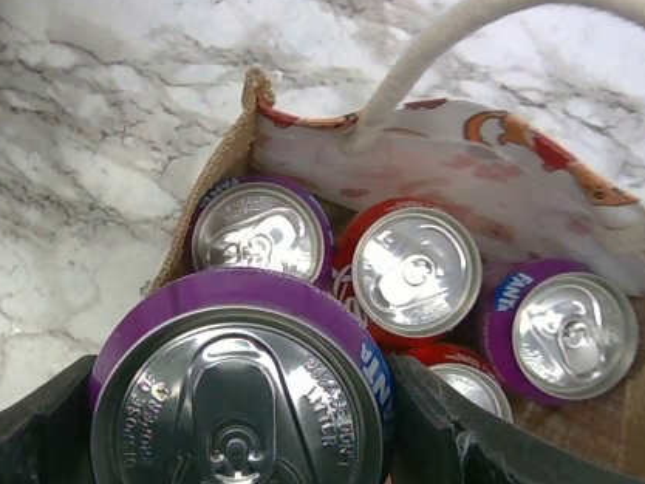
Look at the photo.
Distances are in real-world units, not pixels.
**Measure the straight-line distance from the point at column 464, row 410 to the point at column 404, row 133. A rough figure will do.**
144 millimetres

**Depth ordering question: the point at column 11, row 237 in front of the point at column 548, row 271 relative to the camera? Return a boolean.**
false

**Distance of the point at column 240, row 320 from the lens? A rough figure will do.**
I'd estimate 113 millimetres.

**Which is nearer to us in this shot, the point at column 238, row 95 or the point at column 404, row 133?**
I'd say the point at column 404, row 133.

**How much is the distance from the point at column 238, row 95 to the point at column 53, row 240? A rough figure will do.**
Just about 139 millimetres.

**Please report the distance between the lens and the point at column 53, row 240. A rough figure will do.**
349 millimetres from the camera.

